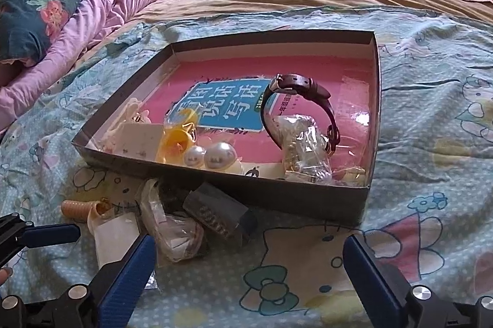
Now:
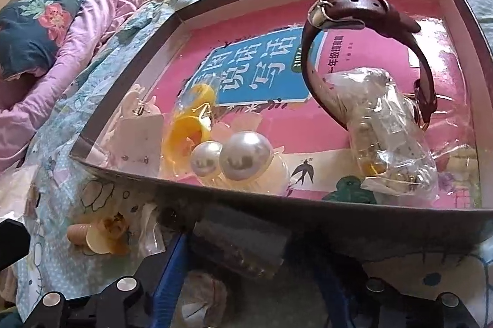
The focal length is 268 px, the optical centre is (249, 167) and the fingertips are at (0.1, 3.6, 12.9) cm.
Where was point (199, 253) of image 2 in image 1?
[189, 211]
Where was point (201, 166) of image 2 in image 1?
[190, 160]
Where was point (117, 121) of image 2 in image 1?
[118, 124]
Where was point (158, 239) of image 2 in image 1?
[156, 202]
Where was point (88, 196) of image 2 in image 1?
[81, 178]
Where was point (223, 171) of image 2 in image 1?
[205, 164]
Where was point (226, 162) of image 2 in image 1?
[208, 158]
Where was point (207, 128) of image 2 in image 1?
[191, 140]
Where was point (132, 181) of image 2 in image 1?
[126, 170]
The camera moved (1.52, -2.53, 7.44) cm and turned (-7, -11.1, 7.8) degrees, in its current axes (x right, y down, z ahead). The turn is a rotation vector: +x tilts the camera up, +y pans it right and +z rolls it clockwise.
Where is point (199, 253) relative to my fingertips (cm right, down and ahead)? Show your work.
In image 1: (189, 211)
Lens distortion: small
Corrected for the turn = (189, 211) rotated by (7, 11.1, -7.8) degrees = (246, 181)
Shift in y = 181 − 253 = -72 px
Pixels from centre = 181 − 167 = 14 px
Depth = (focal length × move down − pixels from centre × move ahead) ÷ shift = (268 × (-2.53) − 14 × 7.44) ÷ (-72) = (-678.04 − 104.16) ÷ (-72) = -782.2 ÷ (-72) = 10.9 cm
Right of the camera ≈ -2.1 cm
Down from the camera ≈ 3.7 cm
Offset = (right, down, depth) − fingertips = (-2.1, 3.7, 10.9) − (0.1, 3.6, 12.9) = (-2.2, 0.1, -2.0) cm
Would closing now pinch that exact spot? maybe
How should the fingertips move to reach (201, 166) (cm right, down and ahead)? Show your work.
In image 1: (190, 160)
Lens distortion: small
Corrected for the turn = (190, 160) rotated by (7, 11.1, -7.8) degrees = (240, 132)
Shift in x = 240 − 201 = 39 px
Pixels from centre = 240 − 249 = -9 px
Depth = (focal length × move right − pixels from centre × move ahead) ÷ shift = (268 × 1.52 − (-9) × 7.44) ÷ 39 = (407.36 − (-66.96)) ÷ 39 = 474.32 ÷ 39 = 12.2 cm
Right of the camera = (x − centre x) × depth ÷ focal length = (201 − 249) × 12.2 ÷ 268 = -2.2 cm
Down from the camera = (y − centre y) × depth ÷ focal length = (166 − 167) × 12.2 ÷ 268 = 0.0 cm
Offset = (right, down, depth) − fingertips = (-2.2, 0.0, 12.2) − (0.1, 3.6, 12.9) = (-2.3, -3.6, -0.7) cm
Would closing now pinch that exact spot? no
